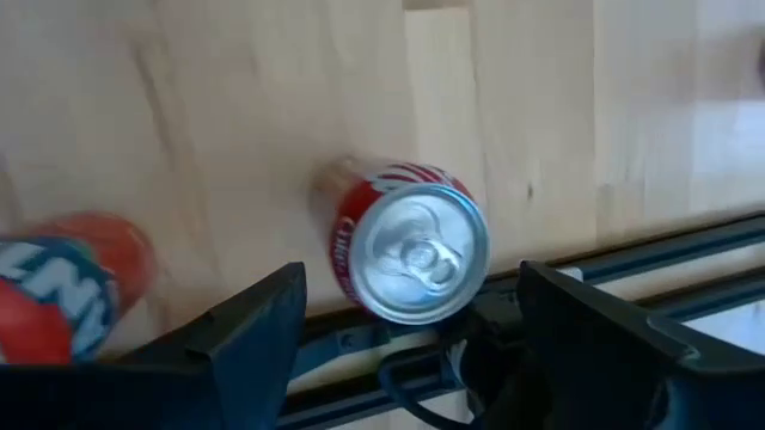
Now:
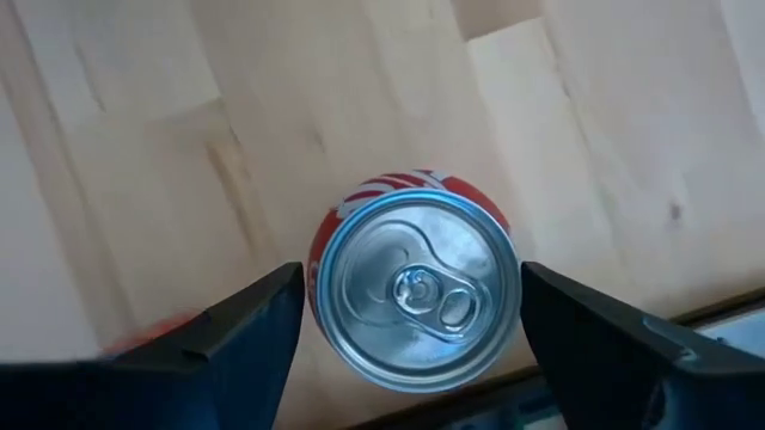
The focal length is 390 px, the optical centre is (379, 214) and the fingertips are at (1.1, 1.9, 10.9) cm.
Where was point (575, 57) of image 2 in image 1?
[487, 52]
